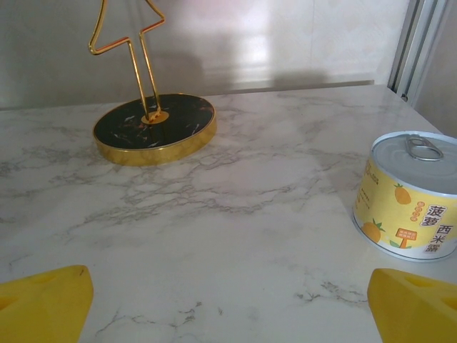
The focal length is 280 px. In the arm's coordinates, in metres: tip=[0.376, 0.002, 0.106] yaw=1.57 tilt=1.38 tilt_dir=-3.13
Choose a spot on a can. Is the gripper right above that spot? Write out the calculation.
Can: at (411, 192)
Going straight down, the gripper lands: below the picture
Offset right in the picture ~ 0.109 m
Offset up in the picture ~ 0.079 m
Picture right, in the arm's axes = (cos(yaw), sin(yaw)) = (cos(1.57), sin(1.57)) = (0.001, 1.000)
Picture up, in the arm's axes = (-sin(yaw), cos(yaw)) = (-1.000, 0.001)
Move = offset right * picture right + offset up * picture up = 0.109 * (0.001, 1.000) + 0.079 * (-1.000, 0.001) = (-0.079, 0.109) m
New position = tip + move = (0.376, 0.002) + (-0.079, 0.109) = (0.297, 0.111) m
Distance to move = sqrt((-0.079)**2 + 0.109**2) = 0.135 m
Lined up (within 0.02 m)? 0.135 >= 0.02, so no
